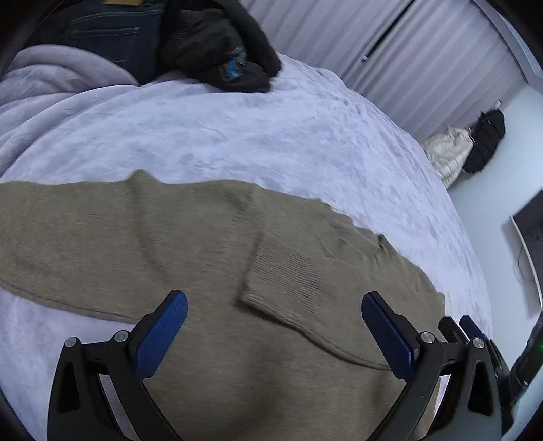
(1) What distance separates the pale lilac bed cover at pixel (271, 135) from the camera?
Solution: Roughly 13.5 in from the viewpoint.
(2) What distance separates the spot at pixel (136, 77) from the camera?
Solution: Roughly 10.9 in from the viewpoint.
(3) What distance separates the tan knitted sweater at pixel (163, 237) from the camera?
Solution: Roughly 6.5 in from the viewpoint.
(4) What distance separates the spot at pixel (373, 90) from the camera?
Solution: Roughly 49.8 in from the viewpoint.
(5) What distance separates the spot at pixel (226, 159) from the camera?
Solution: Roughly 10.7 in from the viewpoint.
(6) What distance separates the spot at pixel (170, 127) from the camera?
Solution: Roughly 10.2 in from the viewpoint.
